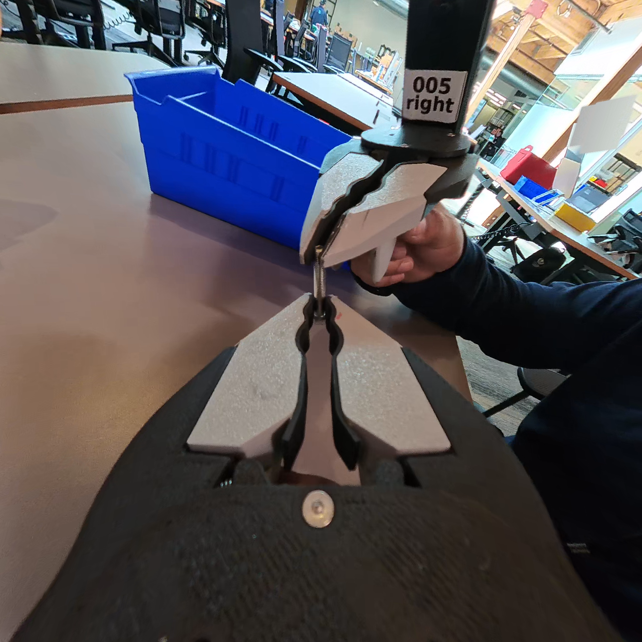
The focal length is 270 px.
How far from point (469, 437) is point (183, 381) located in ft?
0.576

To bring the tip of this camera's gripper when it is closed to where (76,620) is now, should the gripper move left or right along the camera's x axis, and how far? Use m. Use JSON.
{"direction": "left", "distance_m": 0.034}

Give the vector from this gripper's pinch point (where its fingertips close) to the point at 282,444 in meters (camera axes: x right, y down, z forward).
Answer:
(-0.010, 0.047, -0.083)

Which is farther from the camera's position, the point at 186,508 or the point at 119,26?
the point at 119,26

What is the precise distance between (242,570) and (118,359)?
0.180m

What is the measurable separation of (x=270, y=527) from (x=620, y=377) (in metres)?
0.397

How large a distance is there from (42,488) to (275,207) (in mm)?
278

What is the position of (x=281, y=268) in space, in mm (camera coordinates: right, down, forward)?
(-45, -60, 306)

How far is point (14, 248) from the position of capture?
198mm

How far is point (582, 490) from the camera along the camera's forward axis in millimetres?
275

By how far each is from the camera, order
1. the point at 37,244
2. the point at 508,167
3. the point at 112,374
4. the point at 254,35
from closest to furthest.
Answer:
the point at 112,374
the point at 37,244
the point at 254,35
the point at 508,167

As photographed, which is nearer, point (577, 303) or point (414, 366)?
point (414, 366)

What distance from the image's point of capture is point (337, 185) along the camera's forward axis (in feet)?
0.476

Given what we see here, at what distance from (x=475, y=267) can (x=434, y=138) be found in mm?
148

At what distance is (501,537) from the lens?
4.7 centimetres

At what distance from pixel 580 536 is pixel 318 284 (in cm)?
36.3

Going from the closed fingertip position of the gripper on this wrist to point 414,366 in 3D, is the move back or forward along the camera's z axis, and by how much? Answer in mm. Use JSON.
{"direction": "back", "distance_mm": 65}

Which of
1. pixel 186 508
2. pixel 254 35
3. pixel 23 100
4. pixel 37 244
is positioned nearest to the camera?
pixel 186 508

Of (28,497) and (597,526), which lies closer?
(28,497)

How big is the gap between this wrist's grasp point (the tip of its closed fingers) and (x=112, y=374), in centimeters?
14.0

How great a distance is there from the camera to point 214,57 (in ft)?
11.680

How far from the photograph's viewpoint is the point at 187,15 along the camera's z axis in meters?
3.462

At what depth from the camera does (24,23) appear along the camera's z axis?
518mm

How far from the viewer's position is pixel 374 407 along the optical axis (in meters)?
0.074

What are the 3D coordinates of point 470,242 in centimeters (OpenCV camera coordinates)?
(14.9, -7.8, 26.8)

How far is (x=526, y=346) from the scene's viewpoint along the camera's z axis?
1.136 ft

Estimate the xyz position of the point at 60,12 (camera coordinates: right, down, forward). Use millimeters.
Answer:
(-1783, -2108, 1842)
